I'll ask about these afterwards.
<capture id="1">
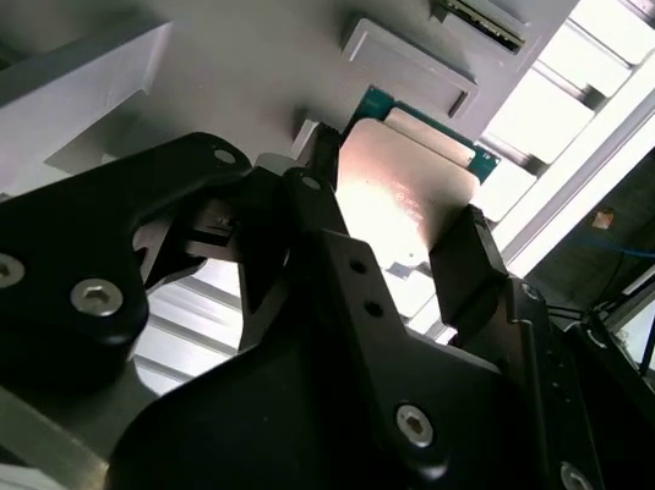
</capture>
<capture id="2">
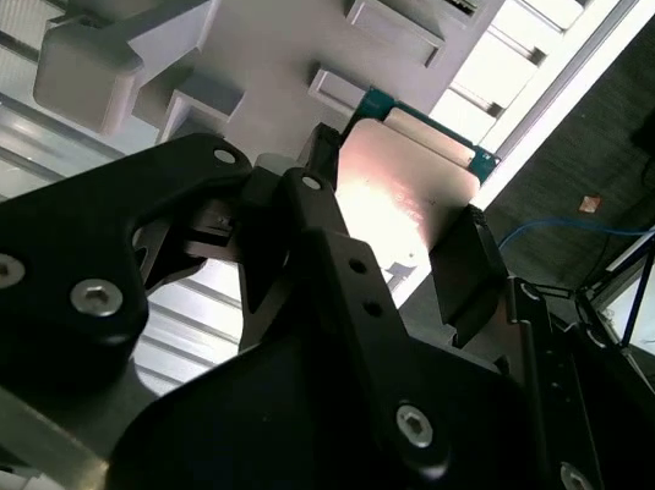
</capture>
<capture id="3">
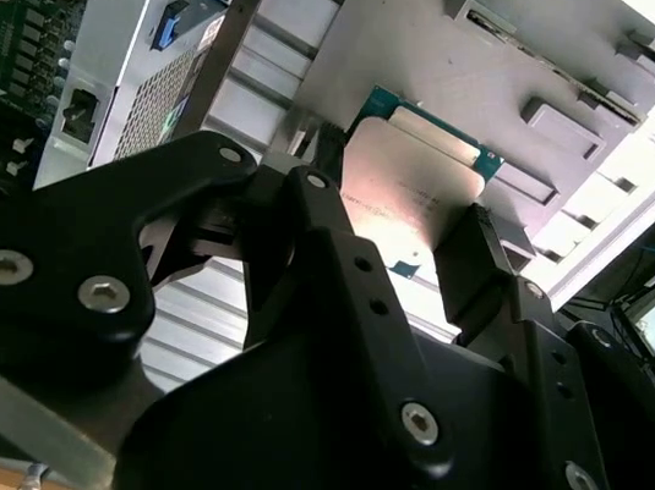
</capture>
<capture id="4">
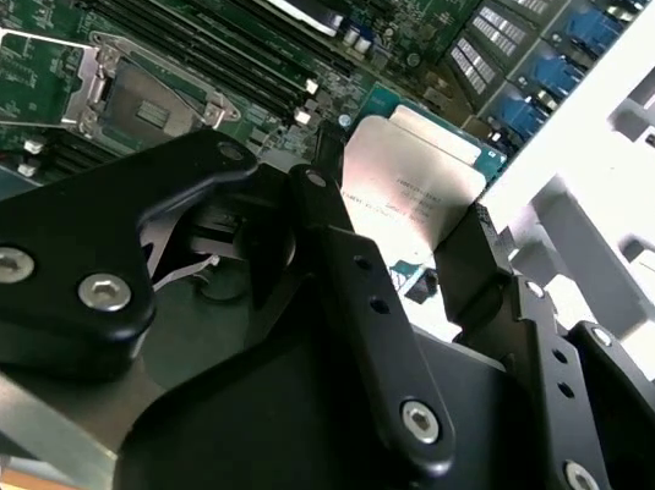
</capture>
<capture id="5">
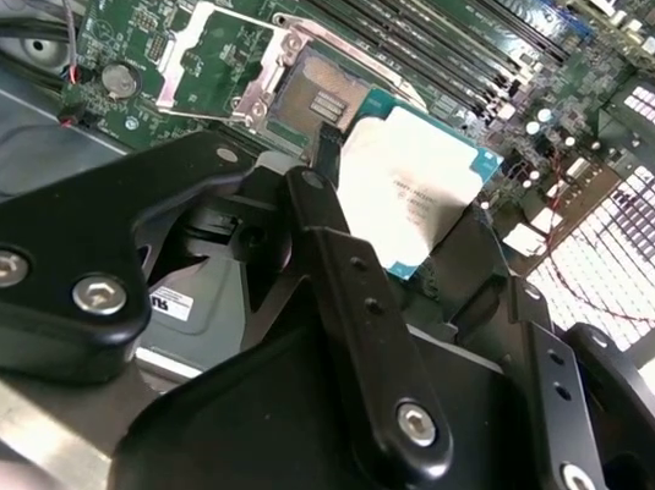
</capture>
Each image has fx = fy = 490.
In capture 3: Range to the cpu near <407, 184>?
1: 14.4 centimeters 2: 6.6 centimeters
1: 14.4 centimeters
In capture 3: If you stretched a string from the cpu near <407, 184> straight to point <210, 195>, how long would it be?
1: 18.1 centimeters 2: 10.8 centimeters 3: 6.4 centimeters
3: 6.4 centimeters
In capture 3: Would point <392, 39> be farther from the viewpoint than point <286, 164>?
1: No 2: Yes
2: Yes
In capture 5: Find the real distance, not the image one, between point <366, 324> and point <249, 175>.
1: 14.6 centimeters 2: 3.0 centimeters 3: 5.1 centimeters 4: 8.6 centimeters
3: 5.1 centimeters
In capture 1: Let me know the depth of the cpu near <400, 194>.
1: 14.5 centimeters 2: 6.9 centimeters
1: 14.5 centimeters
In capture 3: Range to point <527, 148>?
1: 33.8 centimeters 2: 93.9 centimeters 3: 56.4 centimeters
1: 33.8 centimeters
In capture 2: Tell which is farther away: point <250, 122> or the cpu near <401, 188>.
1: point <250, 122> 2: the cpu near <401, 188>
1: point <250, 122>
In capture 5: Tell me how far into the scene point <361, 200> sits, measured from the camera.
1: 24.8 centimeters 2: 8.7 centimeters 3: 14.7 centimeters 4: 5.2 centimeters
3: 14.7 centimeters
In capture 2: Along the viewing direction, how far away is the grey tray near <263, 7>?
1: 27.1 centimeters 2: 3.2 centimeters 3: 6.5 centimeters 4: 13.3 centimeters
1: 27.1 centimeters
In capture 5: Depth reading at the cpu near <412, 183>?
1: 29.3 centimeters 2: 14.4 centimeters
2: 14.4 centimeters
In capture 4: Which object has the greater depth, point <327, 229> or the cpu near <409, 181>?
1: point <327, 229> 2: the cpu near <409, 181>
2: the cpu near <409, 181>
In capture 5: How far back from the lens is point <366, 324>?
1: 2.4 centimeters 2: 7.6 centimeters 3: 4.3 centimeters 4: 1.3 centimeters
2: 7.6 centimeters
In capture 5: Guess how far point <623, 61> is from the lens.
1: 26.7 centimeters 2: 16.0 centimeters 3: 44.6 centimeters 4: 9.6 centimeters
1: 26.7 centimeters
